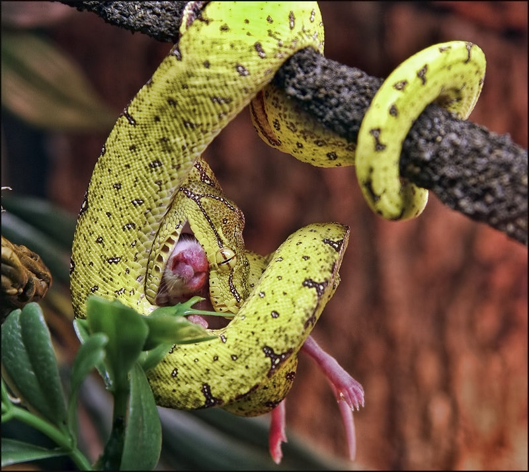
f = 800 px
[request] How far does the camera sit from the green leaf at 141,426?
[reply] around 7.6 in
[request] What's the distance from my viewpoint to pixel 188,143?
[reply] around 8.9 in
[request] Measure pixel 465,80 to the green leaf at 141,426, straight line.
[reply] around 4.8 in
[request] Please compute the straight-line distance between pixel 188,143 and pixel 98,231.
[reply] around 1.4 in
[request] So how far away from us is pixel 407,108 in this picture?
[reply] around 7.8 in
[request] I want to know how far pixel 98,231 is from the camera.
[reply] around 9.0 in
[request] distance camera pixel 465,80
[reply] around 8.4 in
